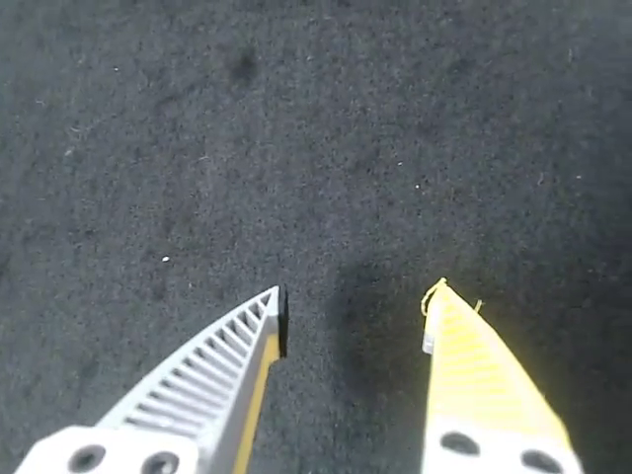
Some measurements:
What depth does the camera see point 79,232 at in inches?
6.8

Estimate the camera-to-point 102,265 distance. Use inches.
6.6

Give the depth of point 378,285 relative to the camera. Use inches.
5.6

